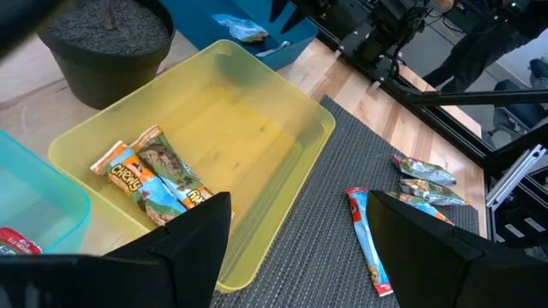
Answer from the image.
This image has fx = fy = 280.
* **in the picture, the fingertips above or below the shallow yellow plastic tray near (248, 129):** below
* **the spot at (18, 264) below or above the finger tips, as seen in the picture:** below
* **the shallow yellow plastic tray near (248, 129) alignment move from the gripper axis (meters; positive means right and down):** -0.049, 0.040
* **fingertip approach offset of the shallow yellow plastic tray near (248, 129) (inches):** 11.0
